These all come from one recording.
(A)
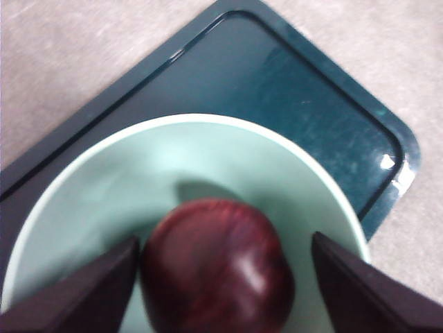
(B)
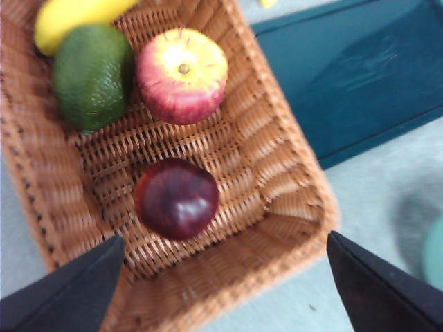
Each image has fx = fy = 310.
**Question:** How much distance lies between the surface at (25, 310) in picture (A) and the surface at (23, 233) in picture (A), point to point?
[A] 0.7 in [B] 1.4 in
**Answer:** B

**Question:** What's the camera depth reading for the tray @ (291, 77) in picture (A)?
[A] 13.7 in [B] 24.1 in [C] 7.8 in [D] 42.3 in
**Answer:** C

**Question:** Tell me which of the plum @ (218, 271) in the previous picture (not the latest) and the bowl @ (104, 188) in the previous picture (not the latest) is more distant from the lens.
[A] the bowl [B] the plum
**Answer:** A

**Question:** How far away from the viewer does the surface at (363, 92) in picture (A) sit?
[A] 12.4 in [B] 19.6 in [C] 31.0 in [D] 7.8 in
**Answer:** D

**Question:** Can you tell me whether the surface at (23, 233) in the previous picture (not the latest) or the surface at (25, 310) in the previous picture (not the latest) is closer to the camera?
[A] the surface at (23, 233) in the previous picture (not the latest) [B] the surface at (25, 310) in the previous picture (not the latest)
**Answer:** B

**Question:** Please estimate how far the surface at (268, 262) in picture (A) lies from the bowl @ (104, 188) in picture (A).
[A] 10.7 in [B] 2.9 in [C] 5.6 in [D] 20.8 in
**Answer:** B

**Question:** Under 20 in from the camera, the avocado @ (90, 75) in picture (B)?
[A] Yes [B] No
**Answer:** A

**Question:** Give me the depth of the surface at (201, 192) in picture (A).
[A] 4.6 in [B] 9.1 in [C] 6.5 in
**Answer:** C

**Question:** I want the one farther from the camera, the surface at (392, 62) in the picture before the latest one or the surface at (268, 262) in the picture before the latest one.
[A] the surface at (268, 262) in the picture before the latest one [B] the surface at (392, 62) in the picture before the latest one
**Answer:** B

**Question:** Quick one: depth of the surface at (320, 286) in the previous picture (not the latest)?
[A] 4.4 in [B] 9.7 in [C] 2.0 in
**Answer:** A

